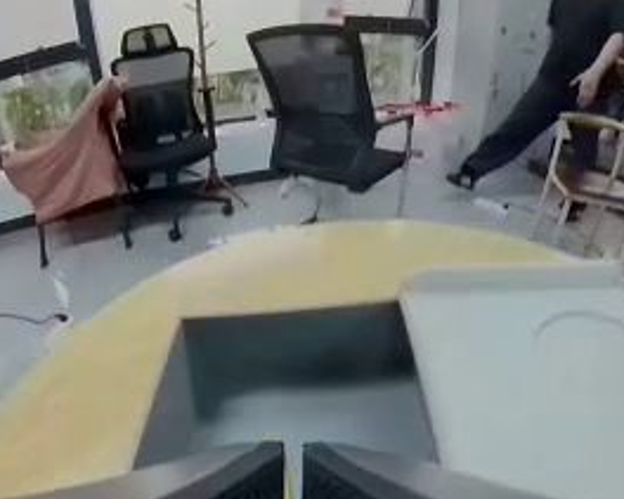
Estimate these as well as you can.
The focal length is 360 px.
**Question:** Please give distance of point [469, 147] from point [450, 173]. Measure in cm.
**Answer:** Looks like 39.3cm.

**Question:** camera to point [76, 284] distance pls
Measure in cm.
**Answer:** It's about 161.8cm away.

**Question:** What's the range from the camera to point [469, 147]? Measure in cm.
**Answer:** About 272.4cm from the camera.

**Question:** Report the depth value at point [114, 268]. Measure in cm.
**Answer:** Point [114, 268] sits about 172.9cm away.

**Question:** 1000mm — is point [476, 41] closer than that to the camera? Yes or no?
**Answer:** no

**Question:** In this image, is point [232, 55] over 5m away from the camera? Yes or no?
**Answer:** no

